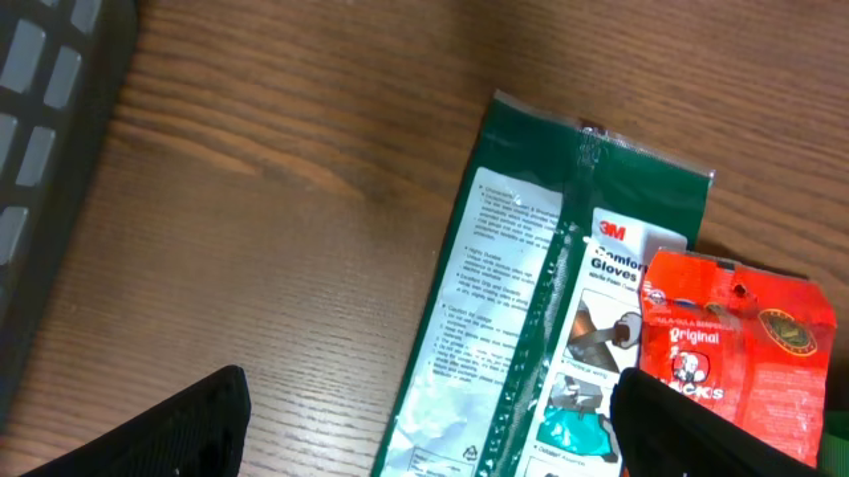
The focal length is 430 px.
To place the red snack packet at the green pack, the robot would have to move it horizontally to the left in the image.
Vertical direction in the photo, the red snack packet to the green pack: up.
